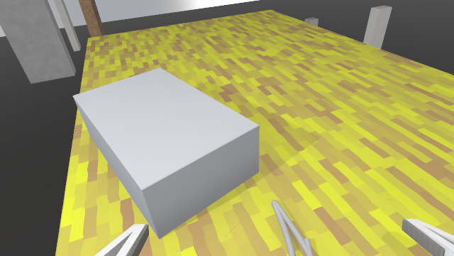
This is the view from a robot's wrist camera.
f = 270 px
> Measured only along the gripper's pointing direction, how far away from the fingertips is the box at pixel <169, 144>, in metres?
0.13 m.
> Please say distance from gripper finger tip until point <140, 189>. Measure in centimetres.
12 cm.
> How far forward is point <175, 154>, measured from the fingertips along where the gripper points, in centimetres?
12 cm.
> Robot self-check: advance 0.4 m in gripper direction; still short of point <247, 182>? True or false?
False.
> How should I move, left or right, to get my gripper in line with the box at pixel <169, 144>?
Left.
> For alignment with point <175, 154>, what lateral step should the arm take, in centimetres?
Left by 6 cm.
